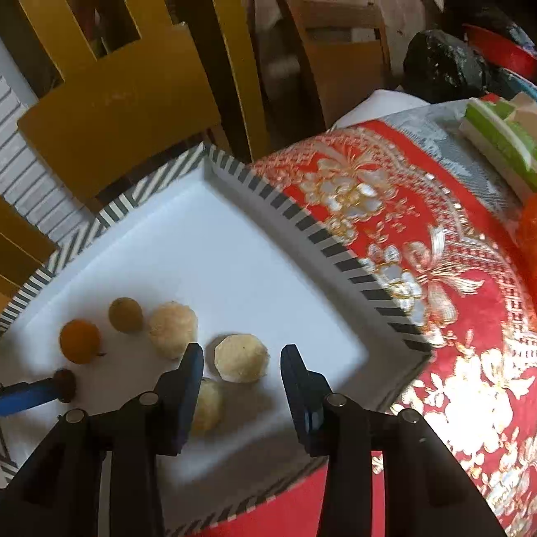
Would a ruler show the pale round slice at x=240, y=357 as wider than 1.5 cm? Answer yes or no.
yes
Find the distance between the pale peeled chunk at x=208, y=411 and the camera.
Approximately 0.122 m.
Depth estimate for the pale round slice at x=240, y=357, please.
Maybe 0.136 m.
